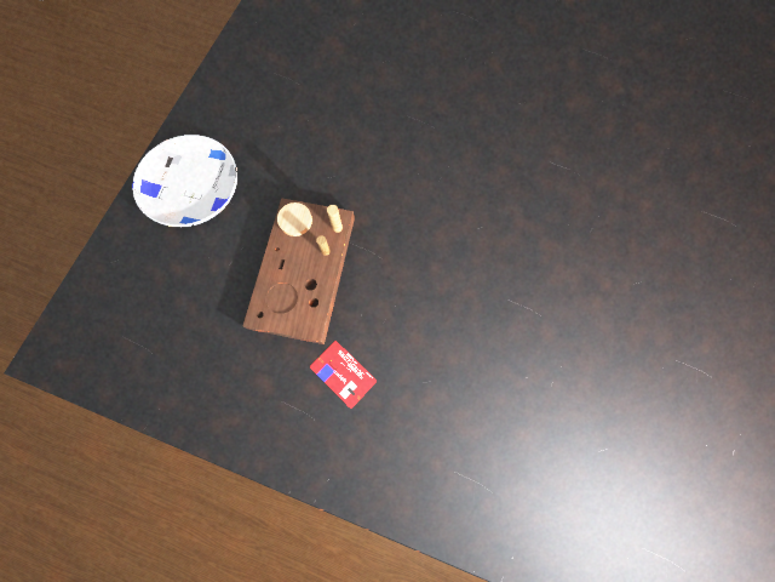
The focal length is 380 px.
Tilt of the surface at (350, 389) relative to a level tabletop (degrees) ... 0 degrees
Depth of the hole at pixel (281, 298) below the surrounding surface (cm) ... 0.4 cm
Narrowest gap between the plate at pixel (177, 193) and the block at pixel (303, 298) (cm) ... 8.1 cm
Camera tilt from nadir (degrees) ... 15 degrees
